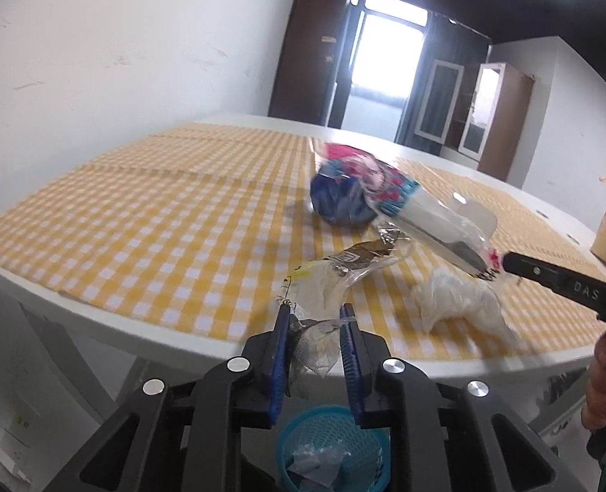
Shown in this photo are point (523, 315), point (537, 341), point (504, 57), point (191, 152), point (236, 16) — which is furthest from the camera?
point (504, 57)

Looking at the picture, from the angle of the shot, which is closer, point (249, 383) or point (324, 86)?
point (249, 383)

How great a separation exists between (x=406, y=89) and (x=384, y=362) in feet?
12.991

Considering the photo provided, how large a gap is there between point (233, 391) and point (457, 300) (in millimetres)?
173

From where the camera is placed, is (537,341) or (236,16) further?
(236,16)

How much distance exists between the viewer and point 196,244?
22.8 cm

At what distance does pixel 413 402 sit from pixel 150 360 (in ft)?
0.507

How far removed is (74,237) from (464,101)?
349.0 cm

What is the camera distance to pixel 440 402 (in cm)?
6.4

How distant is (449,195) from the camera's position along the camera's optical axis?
22.62 inches

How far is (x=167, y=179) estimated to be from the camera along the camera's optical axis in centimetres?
34.0

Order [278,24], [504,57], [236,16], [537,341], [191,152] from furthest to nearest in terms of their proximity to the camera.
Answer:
[504,57]
[278,24]
[236,16]
[191,152]
[537,341]

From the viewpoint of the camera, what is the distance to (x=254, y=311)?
0.575 ft

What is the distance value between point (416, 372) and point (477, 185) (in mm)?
976

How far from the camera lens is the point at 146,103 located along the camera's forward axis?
0.572 metres

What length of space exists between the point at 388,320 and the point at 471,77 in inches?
135.03

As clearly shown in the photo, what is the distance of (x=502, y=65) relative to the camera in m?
1.732

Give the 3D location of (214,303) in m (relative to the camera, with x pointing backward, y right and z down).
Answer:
(-0.174, -0.058, 0.037)

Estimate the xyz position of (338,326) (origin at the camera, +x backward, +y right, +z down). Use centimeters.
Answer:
(-10.8, 1.4, 3.3)

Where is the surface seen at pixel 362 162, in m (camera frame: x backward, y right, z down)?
(-0.232, 0.052, -0.073)

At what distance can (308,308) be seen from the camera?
0.413ft

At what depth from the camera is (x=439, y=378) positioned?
0.149m

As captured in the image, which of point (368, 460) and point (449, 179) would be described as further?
point (449, 179)
